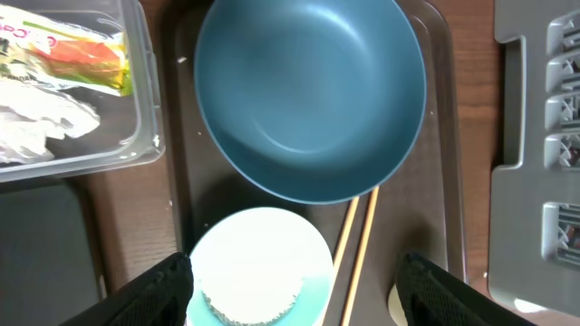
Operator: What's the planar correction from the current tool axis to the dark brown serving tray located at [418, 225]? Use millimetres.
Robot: Right by 141mm, down by 134mm
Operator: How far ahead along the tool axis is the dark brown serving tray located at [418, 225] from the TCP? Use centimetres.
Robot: 19.5cm
